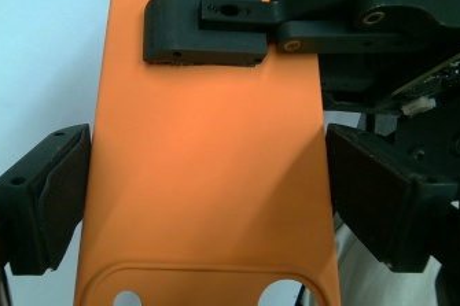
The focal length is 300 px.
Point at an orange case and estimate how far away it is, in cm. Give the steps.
Location: (209, 222)
Opposite edges: (94, 141), (323, 141)
Apparent size = 323 - 94 = 229 px
True size ≈ 6.9 cm
Distance = focal length · true size / apparent size = 300 · 6.9 / 229 = 9.0 cm
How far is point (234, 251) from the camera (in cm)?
8.3
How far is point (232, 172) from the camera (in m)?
0.09
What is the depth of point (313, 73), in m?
0.10
